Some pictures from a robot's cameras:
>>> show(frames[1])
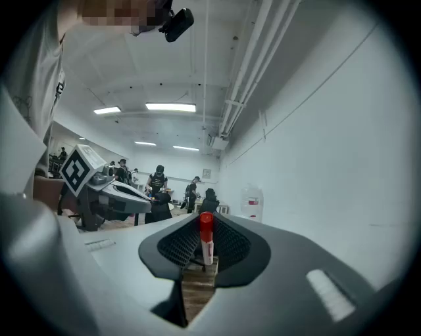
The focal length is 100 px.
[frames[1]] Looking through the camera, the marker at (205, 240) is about 0.3 feet away.
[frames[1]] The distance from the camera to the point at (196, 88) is 7.0 feet.
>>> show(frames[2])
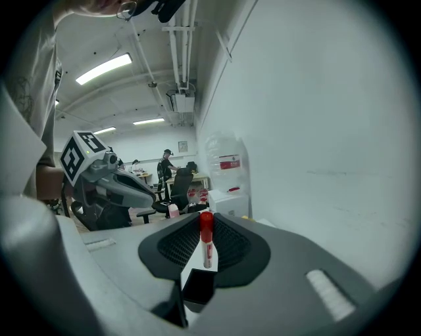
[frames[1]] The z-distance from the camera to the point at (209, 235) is 0.3 feet.
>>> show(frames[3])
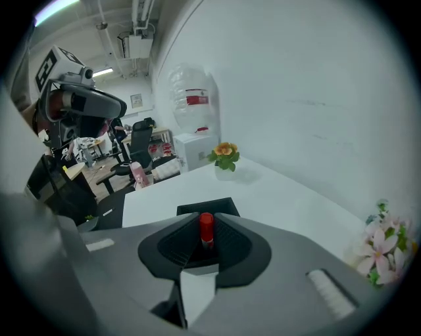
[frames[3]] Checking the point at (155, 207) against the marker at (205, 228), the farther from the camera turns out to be the point at (155, 207).
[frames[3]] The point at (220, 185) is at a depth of 1.2 feet.
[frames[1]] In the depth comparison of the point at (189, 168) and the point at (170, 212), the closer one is the point at (170, 212).
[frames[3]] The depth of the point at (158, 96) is 7.4 feet.
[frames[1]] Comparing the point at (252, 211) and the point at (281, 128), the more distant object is the point at (252, 211).
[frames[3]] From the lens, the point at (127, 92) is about 8.6 feet away.
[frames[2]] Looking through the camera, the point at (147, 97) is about 8.2 feet away.
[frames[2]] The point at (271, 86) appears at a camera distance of 1.3 feet.
